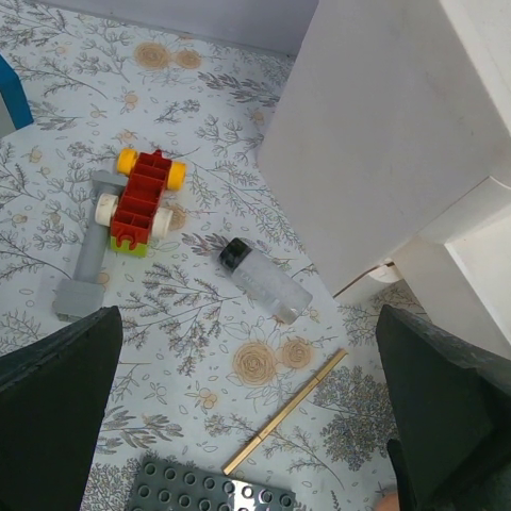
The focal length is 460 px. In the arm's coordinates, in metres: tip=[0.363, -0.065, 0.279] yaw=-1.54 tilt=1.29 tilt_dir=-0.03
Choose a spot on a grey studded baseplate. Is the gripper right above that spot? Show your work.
Grey studded baseplate: at (172, 487)
Where the gripper would land: (180, 405)
Offset right in the image ≈ -0.002 m
Offset up in the image ≈ -0.062 m
Image right, in the arm's axes = (cos(yaw), sin(yaw)) = (cos(-1.54), sin(-1.54)) = (0.031, -1.000)
Image up, in the arm's axes = (-sin(yaw), cos(yaw)) = (1.000, 0.031)
Move = offset right · image right + offset up · image up = -0.002 · (0.031, -1.000) + (-0.062) · (1.000, 0.031) = (-0.062, 0.000) m
Target = tip + move = (0.363, -0.065) + (-0.062, 0.000) = (0.301, -0.065) m
Distance to move = √((-0.062)² + 0.000²) = 0.062 m
Lined up (within 0.02 m)? 0.062 ≥ 0.02, so no
